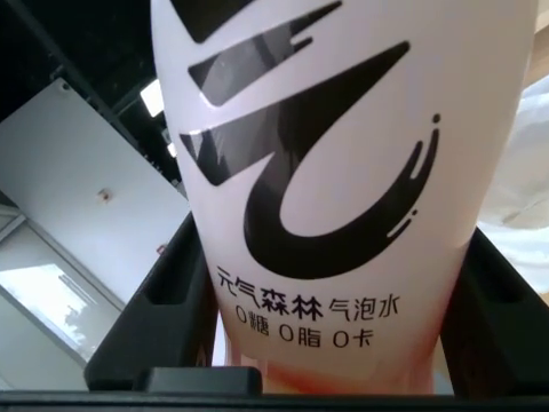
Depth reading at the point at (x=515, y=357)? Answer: 6.5 cm
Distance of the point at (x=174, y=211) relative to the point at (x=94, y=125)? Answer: 116.6 cm
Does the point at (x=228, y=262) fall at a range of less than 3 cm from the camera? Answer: no
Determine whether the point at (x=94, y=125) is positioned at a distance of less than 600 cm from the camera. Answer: yes
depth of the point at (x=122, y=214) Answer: 394.1 cm
